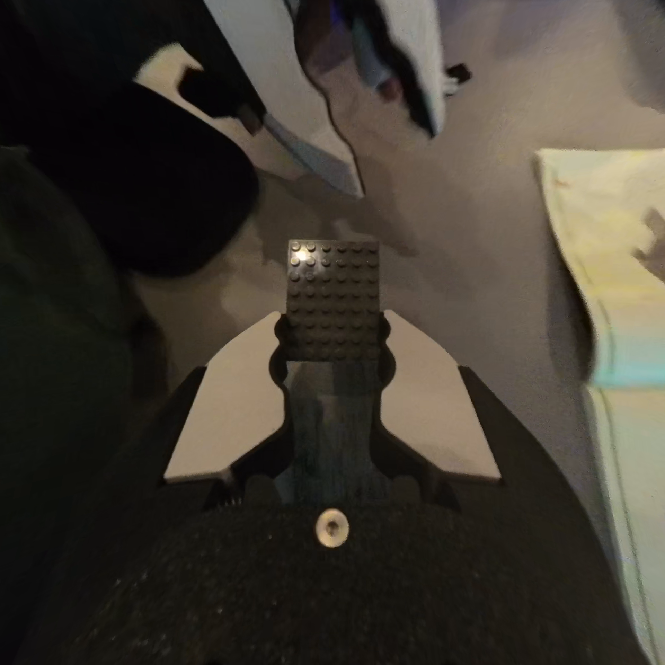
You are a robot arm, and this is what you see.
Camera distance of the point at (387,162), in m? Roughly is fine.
0.23 m
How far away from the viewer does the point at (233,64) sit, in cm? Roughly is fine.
11 cm
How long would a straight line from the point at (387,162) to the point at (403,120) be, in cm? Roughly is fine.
5 cm
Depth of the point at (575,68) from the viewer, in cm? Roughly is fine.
25 cm
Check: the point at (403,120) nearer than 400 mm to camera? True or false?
True
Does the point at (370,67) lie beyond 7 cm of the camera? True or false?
True
